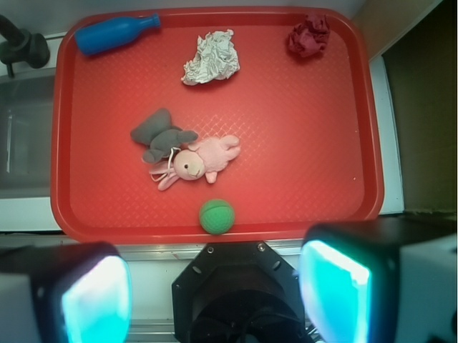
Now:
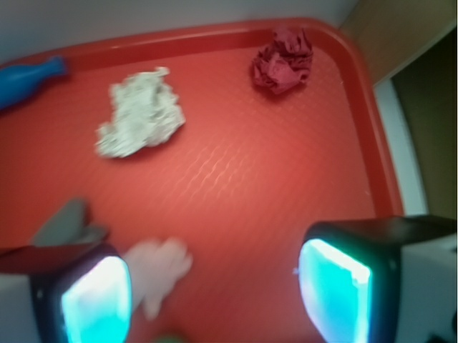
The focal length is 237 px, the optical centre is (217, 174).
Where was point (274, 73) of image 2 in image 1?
[303, 41]
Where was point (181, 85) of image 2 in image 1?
[239, 45]
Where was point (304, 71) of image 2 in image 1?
[323, 44]
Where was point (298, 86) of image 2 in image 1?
[318, 54]
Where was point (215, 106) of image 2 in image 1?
[260, 61]
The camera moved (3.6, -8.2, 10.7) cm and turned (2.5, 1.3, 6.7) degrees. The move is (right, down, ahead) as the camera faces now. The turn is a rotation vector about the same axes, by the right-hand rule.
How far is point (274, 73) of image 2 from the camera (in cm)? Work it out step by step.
In image 1: (303, 41)
Lens distortion: too large to triangulate
Depth ≈ 20.9 cm
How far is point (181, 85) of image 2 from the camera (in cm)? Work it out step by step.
In image 1: (239, 45)
Lens distortion: small
Corrected for the turn = (239, 45) rotated by (-2.5, -1.3, -6.7) degrees = (219, 57)
Disparity in x = 219 - 181 = 38 px
Pixels from centre = 219 - 217 = 2 px
Depth = (focal length · move right - pixels from centre · move ahead) / disparity = (237 · 3.6 - 2 · 10.7) / 38 = (853.2 - 21.4) / 38 = 831.8 / 38 = 21.9 cm
